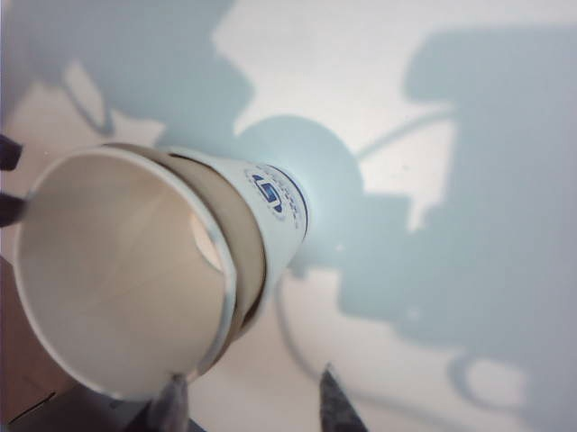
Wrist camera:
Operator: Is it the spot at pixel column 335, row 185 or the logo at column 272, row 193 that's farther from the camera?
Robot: The spot at pixel column 335, row 185 is further away.
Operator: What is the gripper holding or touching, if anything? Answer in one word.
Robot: Unclear
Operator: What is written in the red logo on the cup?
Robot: The logo is blue, not red.
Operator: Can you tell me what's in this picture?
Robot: Stacked paper cups lie near the gripper above a pale surface, with shadows of the equipment falling across it.
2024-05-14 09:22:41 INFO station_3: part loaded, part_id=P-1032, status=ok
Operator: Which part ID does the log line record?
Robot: The log line records part ID P-1032.
